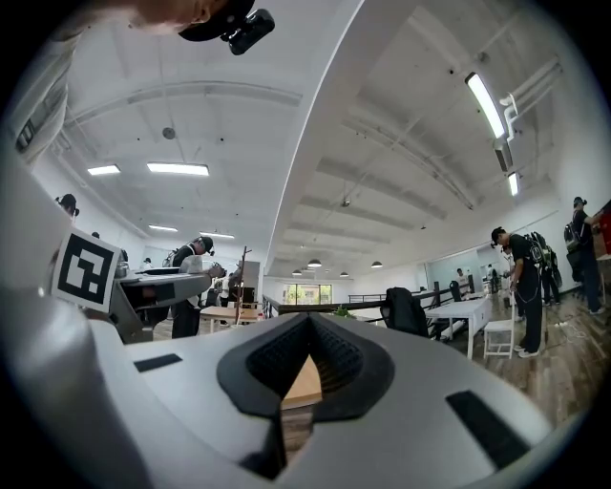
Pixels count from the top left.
- shallower of the point at (325, 119) and the point at (242, 147): the point at (325, 119)
- the point at (305, 240) depth estimate: 6.51 m
- depth offset the point at (346, 162) relative to the point at (331, 120): 2.00 m
- 3D dist the point at (404, 212) to the point at (242, 147): 5.21 m
- depth of the point at (400, 176): 2.93 m
- distance camera to the point at (404, 212): 4.51 m
- line length the point at (331, 120) to the point at (305, 240): 5.78 m
- line length the point at (400, 176) to the point at (346, 162): 1.41 m
